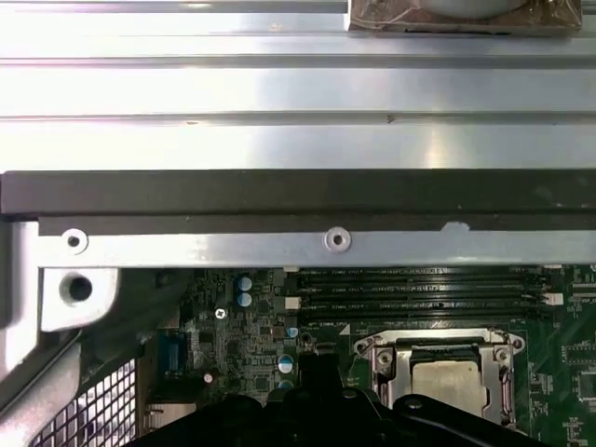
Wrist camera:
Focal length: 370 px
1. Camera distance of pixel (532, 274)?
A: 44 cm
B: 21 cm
B: 21 cm
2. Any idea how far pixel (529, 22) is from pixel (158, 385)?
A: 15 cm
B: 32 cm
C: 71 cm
B: 32 cm
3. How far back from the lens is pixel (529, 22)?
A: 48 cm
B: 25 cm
B: 25 cm
